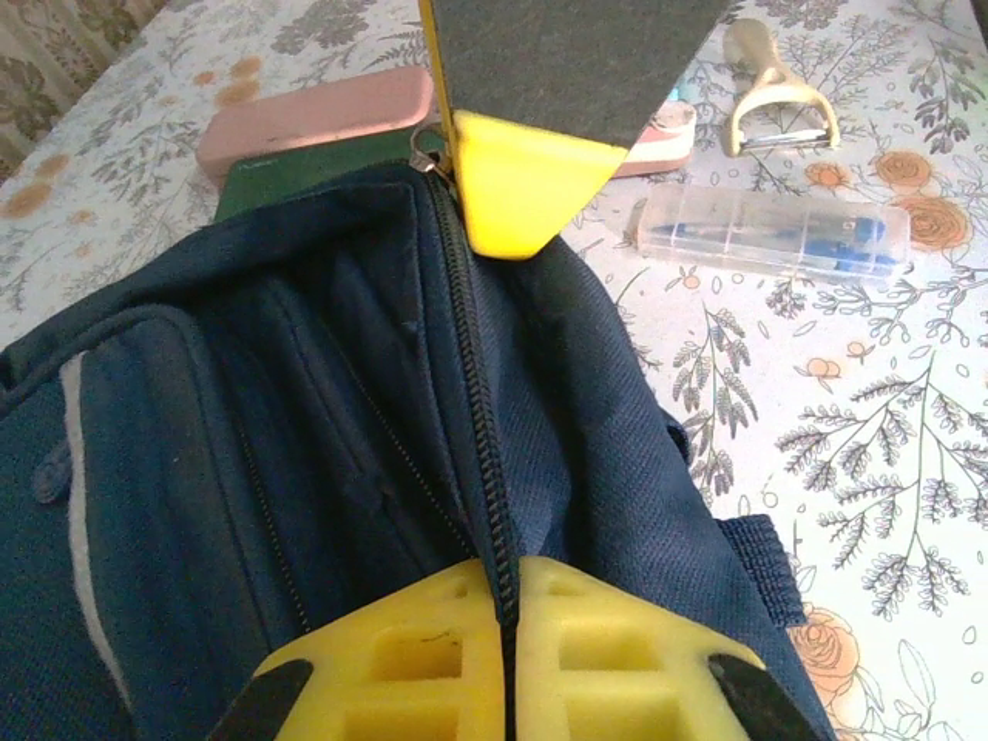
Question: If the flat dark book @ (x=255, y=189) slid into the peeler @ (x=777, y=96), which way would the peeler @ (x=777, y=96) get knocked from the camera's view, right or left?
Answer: Right.

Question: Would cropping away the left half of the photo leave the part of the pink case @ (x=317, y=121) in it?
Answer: No.

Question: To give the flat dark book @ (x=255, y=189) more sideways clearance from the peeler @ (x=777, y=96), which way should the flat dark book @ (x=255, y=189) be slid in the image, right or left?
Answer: Left.

